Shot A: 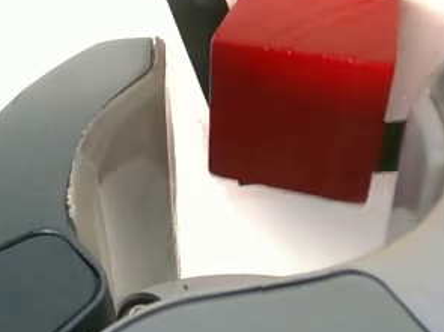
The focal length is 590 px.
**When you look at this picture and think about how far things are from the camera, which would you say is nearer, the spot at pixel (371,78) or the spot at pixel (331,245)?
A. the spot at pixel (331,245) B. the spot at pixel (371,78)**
B

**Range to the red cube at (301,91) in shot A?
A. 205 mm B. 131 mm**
B

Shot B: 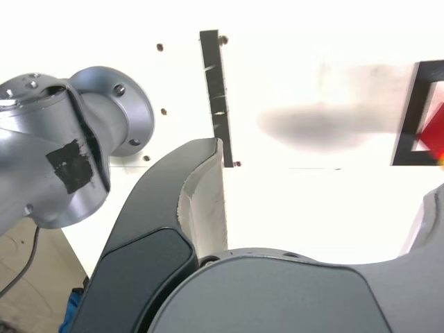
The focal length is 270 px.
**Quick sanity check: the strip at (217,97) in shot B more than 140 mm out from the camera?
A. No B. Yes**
B

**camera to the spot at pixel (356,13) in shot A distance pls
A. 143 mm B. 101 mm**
A

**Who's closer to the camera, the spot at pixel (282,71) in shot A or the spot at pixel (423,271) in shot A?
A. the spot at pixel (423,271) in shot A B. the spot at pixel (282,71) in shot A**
A

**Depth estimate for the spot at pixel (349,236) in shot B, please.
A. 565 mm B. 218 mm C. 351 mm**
C

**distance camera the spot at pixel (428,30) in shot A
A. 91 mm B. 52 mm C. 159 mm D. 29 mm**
C

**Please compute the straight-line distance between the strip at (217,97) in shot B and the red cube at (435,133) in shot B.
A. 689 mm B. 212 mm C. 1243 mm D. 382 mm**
B

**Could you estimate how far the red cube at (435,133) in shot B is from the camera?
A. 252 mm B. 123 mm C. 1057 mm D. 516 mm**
A

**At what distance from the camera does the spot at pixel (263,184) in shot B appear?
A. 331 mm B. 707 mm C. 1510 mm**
A

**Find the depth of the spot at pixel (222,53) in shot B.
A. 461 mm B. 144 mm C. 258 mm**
C

